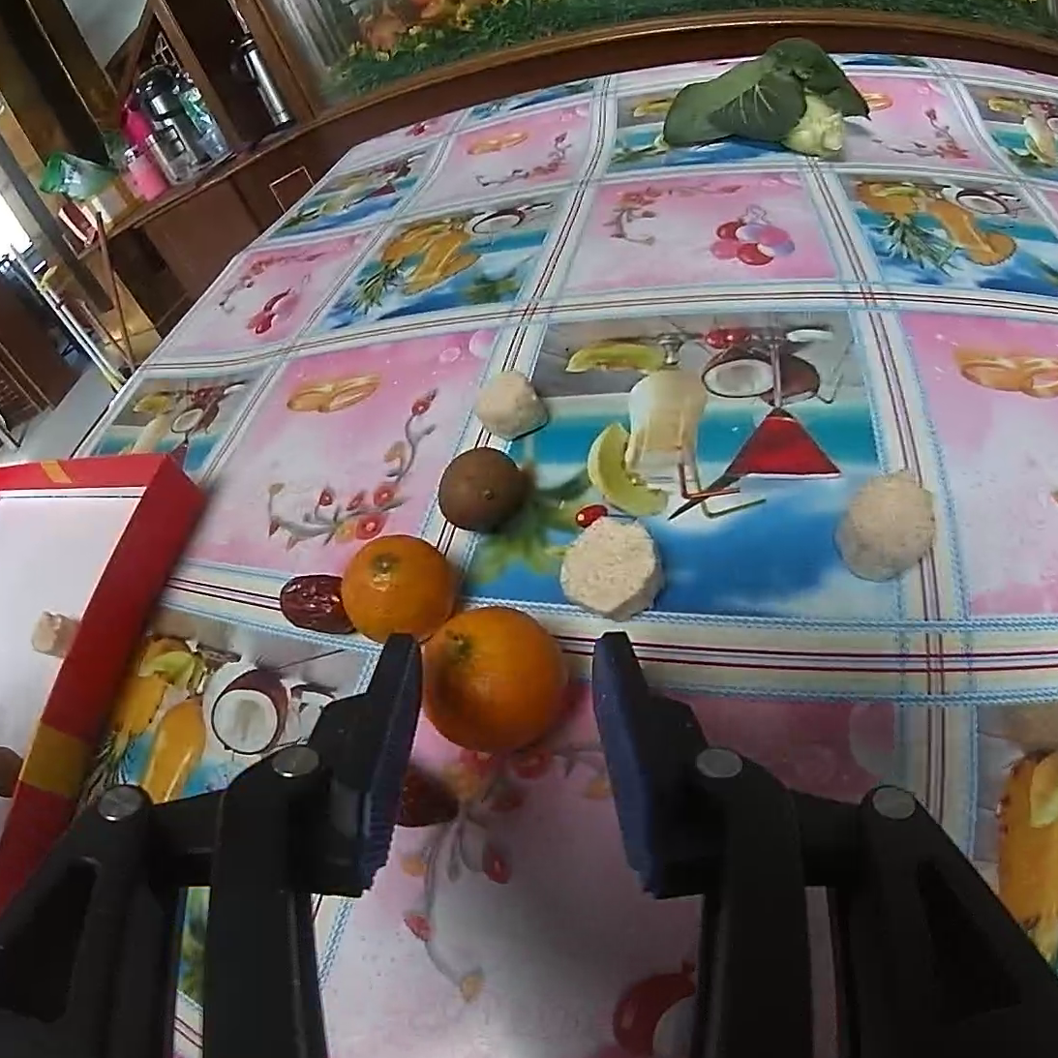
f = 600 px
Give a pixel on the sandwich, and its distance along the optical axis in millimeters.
Can't see any sandwich.
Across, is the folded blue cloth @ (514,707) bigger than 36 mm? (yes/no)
Folded blue cloth not found.
Give a pixel on a leafy green vegetable, and its distance along the optical axis in millimeters.
(762,97), 278 mm
Estimate the brown round fruit @ (480,487)'s real width, not how big it looks in the image. (in millimeters) A rough figure will do.
26
Find an orange and give the pixel.
(495,677)
